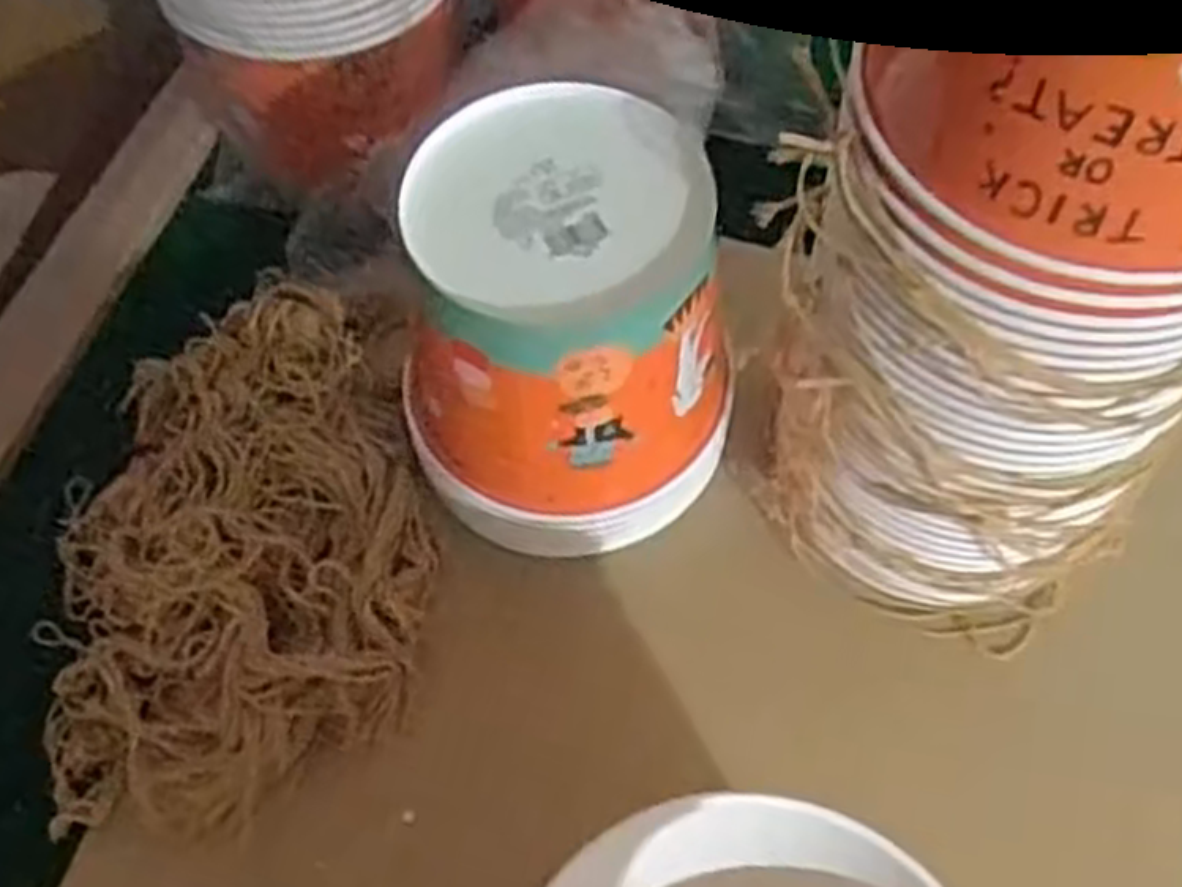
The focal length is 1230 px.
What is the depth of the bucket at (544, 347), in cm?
57.0
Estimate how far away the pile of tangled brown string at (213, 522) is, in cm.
59.5
